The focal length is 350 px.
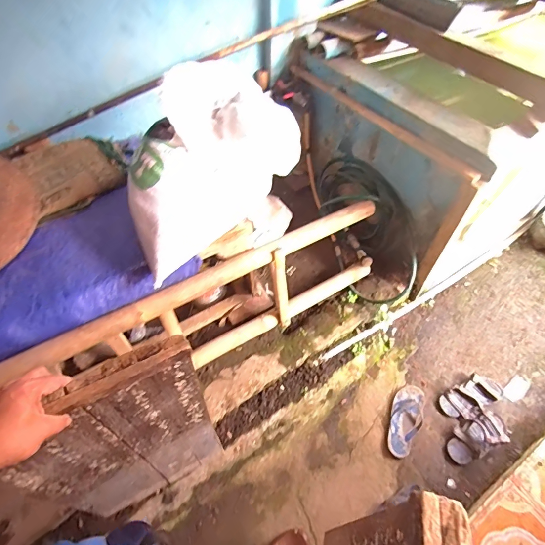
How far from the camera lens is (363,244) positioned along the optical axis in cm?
175.3

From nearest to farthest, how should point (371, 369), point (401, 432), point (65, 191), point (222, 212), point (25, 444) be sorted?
point (25, 444), point (222, 212), point (65, 191), point (401, 432), point (371, 369)

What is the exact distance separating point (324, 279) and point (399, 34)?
1101 mm

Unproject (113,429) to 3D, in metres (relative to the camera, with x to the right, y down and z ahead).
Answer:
(-0.283, 0.279, 0.634)

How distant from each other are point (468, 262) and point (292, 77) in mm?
1269

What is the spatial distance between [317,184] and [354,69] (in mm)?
541

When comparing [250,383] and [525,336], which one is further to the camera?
[525,336]

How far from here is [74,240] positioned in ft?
3.583

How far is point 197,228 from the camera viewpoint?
105.7 centimetres

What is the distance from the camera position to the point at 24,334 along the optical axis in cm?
94.0

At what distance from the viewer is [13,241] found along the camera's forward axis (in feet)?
3.405

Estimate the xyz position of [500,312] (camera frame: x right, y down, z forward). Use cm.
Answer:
(108.7, 19.0, 171.2)

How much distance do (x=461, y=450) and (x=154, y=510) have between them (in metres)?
1.068

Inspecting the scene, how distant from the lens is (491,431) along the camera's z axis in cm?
132.5

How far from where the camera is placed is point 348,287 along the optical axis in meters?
1.590

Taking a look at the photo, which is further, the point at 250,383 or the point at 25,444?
the point at 250,383

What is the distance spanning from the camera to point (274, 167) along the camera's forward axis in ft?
3.659

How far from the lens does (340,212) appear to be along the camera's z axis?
1.390 meters

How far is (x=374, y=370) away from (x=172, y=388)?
109.8cm

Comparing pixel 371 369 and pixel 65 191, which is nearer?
pixel 65 191

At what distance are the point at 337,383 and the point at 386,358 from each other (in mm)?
278

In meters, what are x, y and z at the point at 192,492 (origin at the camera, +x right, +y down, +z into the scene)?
(-0.269, 0.738, 1.204)

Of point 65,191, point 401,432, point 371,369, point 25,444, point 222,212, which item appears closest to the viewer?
point 25,444
